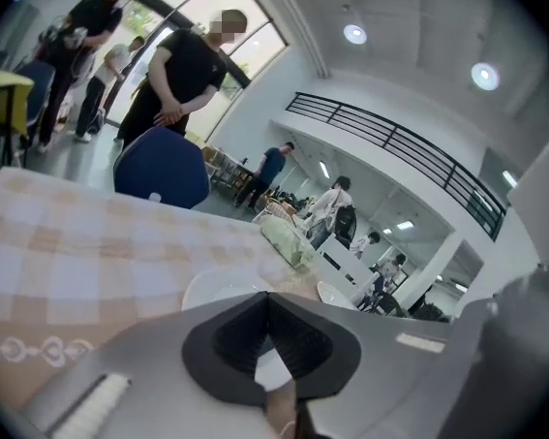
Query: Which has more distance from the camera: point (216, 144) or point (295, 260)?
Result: Point (216, 144).
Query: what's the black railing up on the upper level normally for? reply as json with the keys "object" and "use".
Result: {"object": "black railing", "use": "keeping people from falling off the edge of the upper level"}
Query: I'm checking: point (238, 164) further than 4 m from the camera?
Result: No.
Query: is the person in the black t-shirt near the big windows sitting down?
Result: no, they're standing.
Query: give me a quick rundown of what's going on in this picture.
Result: it's a tilted, wide-angle view of a bright indoor room with white walls, big windows and a balcony level. a gripper is in front of a table with a checkered cloth and white dishes on it. several people are standing around in the background near chairs and other tables.
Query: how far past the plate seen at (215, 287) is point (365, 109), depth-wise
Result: ~2.58 m.
